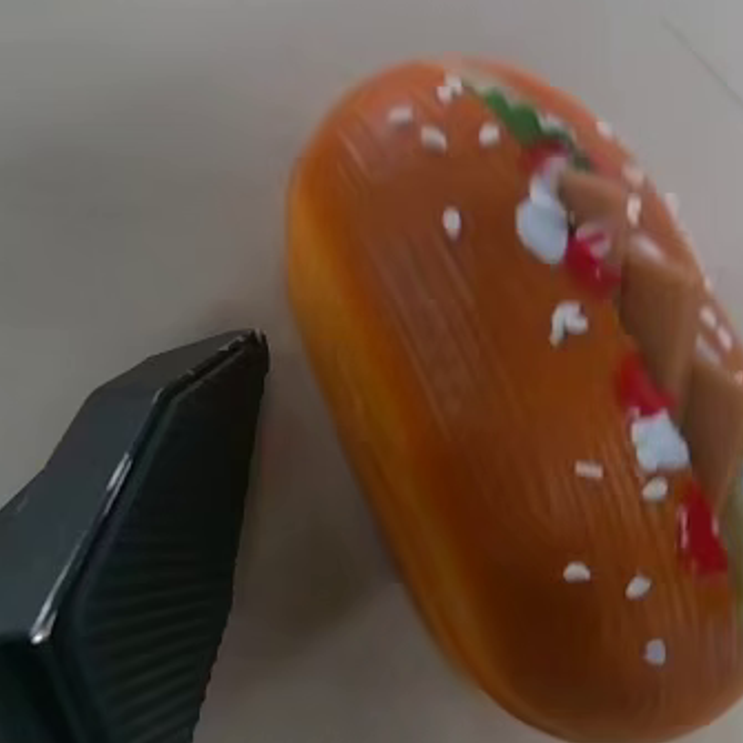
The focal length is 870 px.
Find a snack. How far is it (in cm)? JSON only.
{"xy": [537, 411], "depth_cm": 8.2}
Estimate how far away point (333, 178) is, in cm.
9.3
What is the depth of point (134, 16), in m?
0.114
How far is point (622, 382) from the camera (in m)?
0.083
